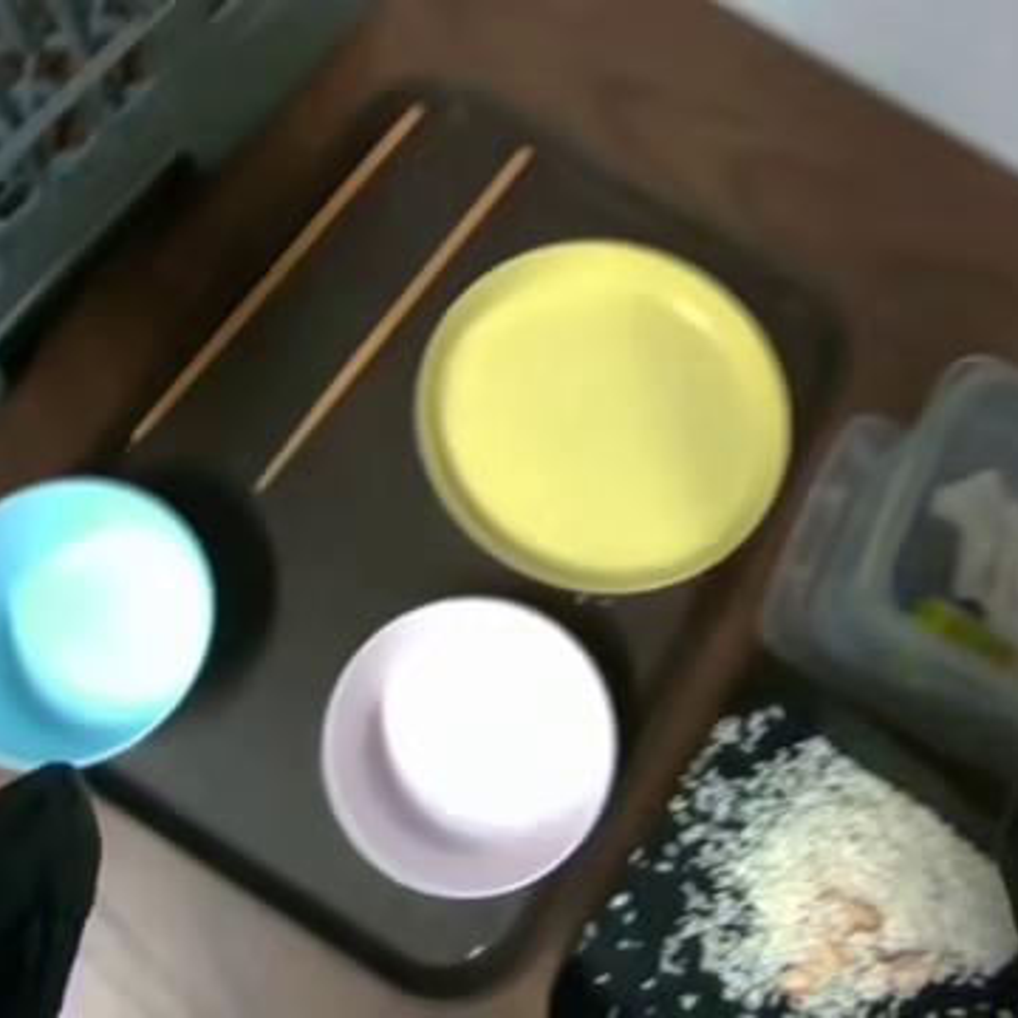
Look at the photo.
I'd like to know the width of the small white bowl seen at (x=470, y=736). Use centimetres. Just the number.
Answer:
12.0
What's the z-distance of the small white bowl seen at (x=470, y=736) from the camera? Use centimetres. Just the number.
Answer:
41.9
